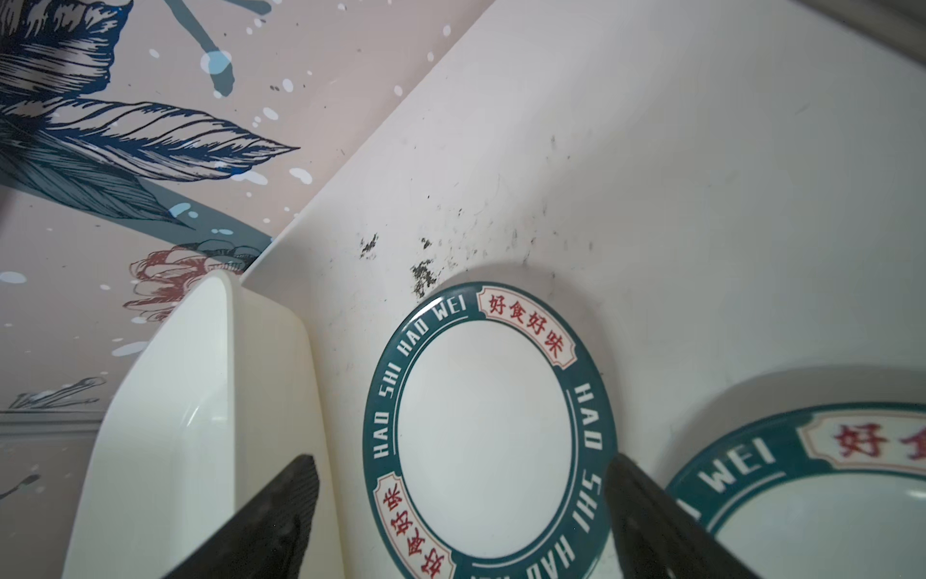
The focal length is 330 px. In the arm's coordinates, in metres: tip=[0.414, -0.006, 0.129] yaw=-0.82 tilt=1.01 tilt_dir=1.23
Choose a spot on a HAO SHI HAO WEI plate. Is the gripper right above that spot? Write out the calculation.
HAO SHI HAO WEI plate: at (490, 439)
Going straight down, the gripper lands at: (576, 448)
Error right in the picture ≈ -0.057 m
Error up in the picture ≈ 0.004 m
Picture right, in the arm's axes = (cos(yaw), sin(yaw)) = (cos(-0.82), sin(-0.82)) = (0.682, -0.731)
Picture up, in the arm's axes = (-sin(yaw), cos(yaw)) = (0.731, 0.682)
Move = error right × picture right + error up × picture up = -0.057 × (0.682, -0.731) + 0.004 × (0.731, 0.682) = (-0.036, 0.044) m
New position = tip + move = (0.414, -0.006) + (-0.036, 0.044) = (0.378, 0.038) m
Length of the move = √((-0.036)² + 0.044²) = 0.057 m
Lined up (within 0.02 m)? 0.057 ≥ 0.02, so no
